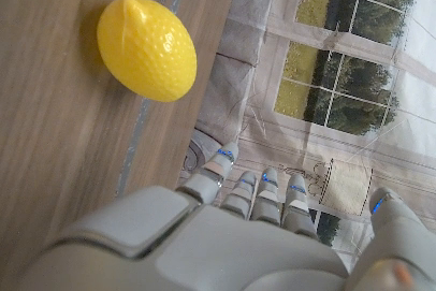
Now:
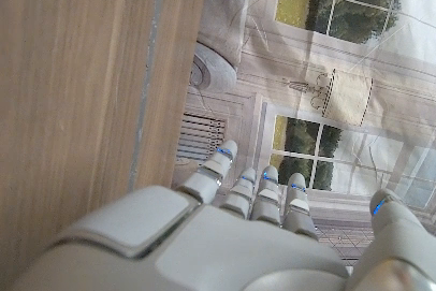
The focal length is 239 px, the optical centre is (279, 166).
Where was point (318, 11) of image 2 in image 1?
[316, 104]
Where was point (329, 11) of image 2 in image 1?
[327, 105]
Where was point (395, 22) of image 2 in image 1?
[394, 117]
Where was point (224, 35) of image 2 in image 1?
[223, 123]
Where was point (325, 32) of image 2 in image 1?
[323, 124]
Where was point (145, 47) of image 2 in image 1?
[116, 176]
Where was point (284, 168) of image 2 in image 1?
hidden
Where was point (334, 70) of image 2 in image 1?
[332, 159]
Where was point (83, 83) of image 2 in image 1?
[0, 273]
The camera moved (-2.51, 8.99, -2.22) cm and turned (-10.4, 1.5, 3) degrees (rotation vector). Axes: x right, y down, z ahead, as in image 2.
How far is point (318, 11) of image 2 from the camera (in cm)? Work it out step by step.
Match in image 1: (316, 104)
Lens distortion: small, but non-square pixels can throw off triangulation
Depth: about 52.6 cm
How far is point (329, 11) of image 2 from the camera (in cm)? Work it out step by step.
Match in image 1: (327, 105)
Lens distortion: small, but non-square pixels can throw off triangulation
Depth: about 52.7 cm
